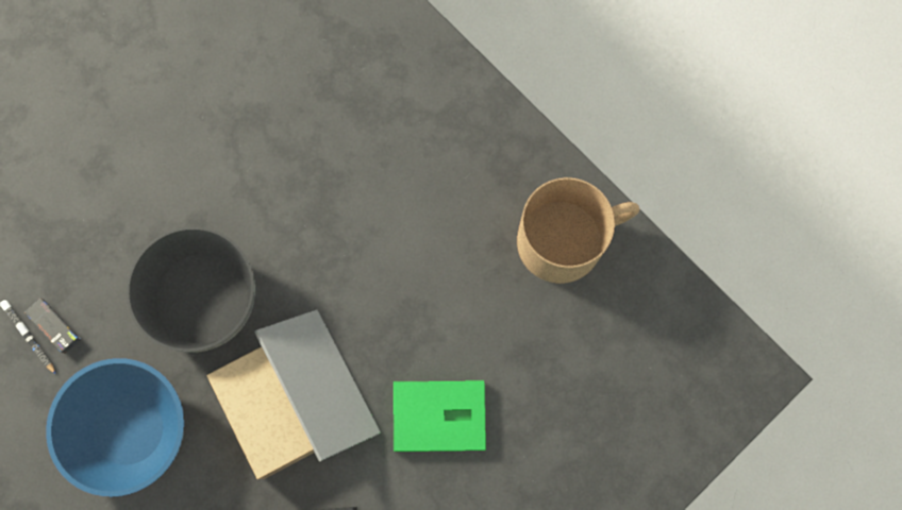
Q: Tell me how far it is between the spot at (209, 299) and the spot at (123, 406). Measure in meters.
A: about 0.139 m
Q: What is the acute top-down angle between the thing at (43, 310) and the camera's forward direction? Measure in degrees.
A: about 46°
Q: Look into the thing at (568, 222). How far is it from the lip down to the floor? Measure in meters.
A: about 0.085 m
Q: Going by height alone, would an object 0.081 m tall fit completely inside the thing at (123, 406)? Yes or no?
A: no
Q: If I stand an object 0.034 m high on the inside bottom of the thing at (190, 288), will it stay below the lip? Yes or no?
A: yes
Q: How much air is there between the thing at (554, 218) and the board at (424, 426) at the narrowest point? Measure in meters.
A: about 0.125 m
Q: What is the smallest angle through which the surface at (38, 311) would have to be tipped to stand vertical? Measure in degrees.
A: about 90°
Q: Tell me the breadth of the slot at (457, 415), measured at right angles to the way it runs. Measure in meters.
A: about 0.012 m
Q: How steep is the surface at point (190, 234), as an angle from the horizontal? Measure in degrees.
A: about 81°
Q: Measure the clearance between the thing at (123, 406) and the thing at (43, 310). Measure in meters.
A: about 0.049 m
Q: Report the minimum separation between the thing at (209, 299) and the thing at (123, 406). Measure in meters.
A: about 0.023 m
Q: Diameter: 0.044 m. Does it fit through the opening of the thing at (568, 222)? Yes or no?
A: yes
